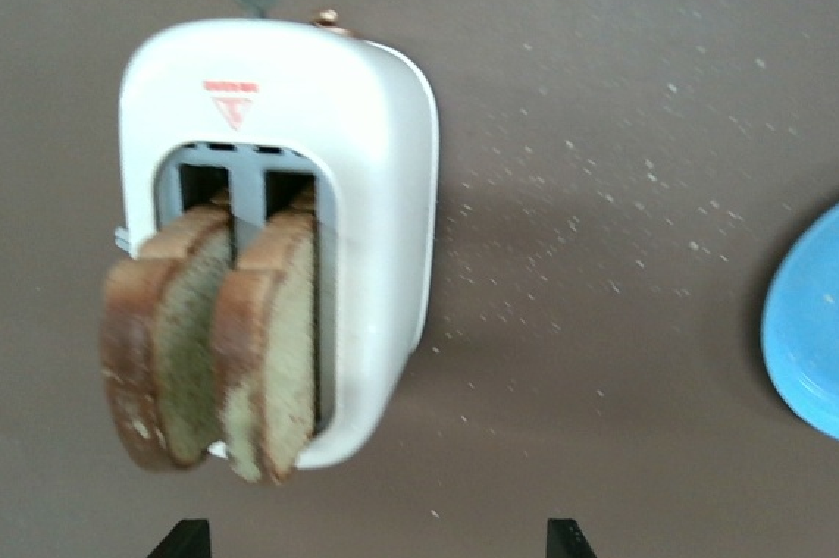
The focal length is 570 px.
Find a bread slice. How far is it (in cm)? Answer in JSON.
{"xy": [157, 294], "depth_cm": 21.2}
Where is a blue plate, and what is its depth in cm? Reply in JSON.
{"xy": [820, 328], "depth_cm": 38.6}
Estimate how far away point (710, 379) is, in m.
0.420
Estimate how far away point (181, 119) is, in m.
0.246
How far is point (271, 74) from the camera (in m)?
0.234
